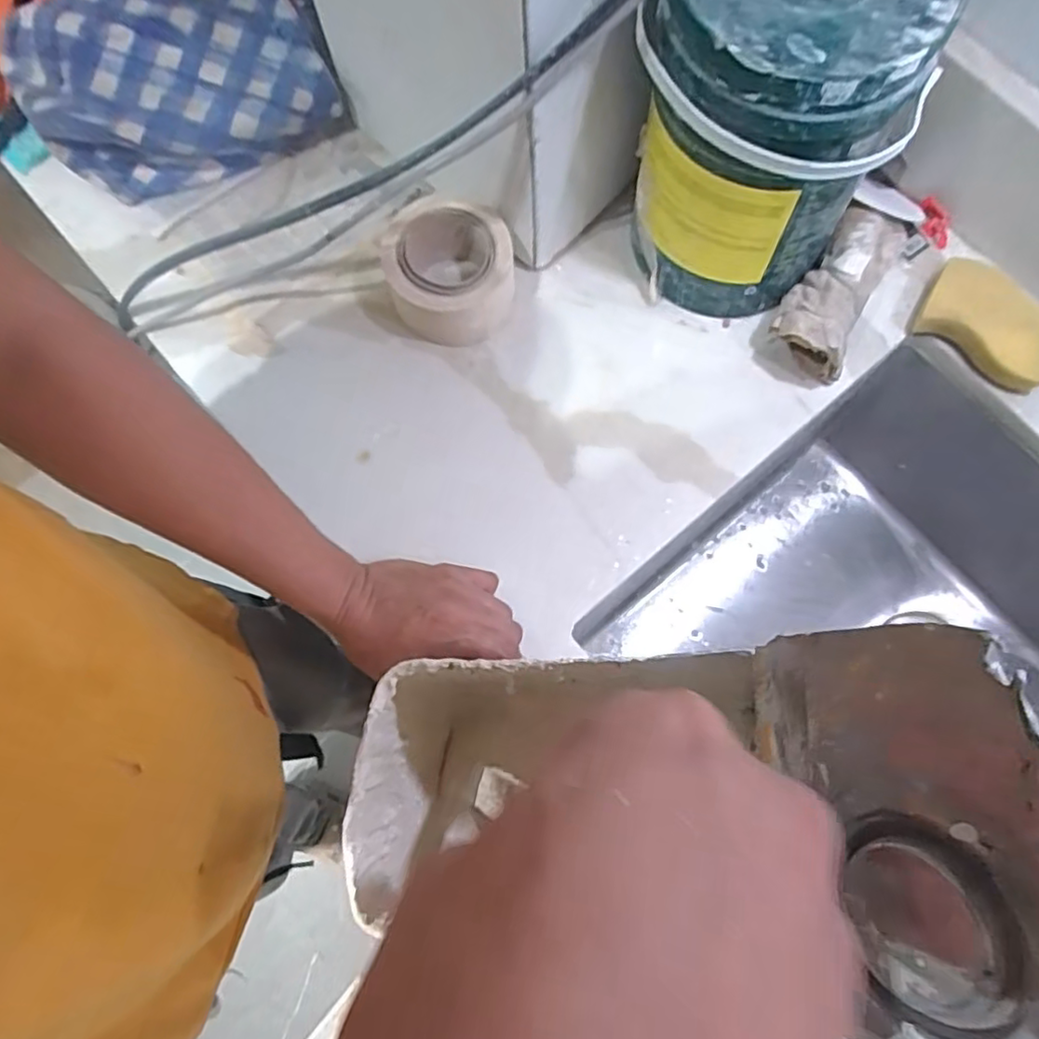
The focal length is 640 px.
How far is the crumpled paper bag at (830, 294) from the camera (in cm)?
53.6
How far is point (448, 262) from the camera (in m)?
0.512
